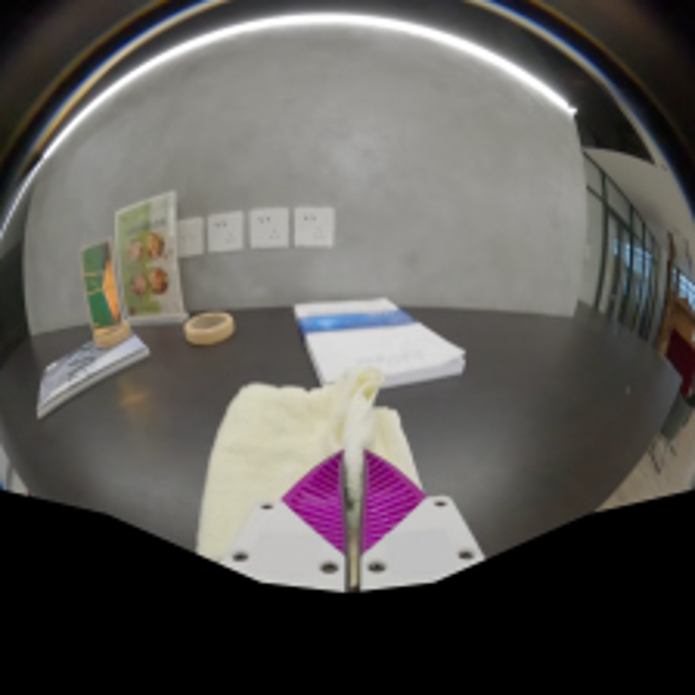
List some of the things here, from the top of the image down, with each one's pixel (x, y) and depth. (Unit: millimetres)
- white wall socket: [268, 228], 540 mm
- white wall socket: [314, 228], 554 mm
- white wall socket: [224, 231], 527 mm
- white wall socket: [190, 234], 514 mm
- framed food sign: [150, 286], 505 mm
- tape roll: [206, 327], 491 mm
- white blue book: [373, 333], 454 mm

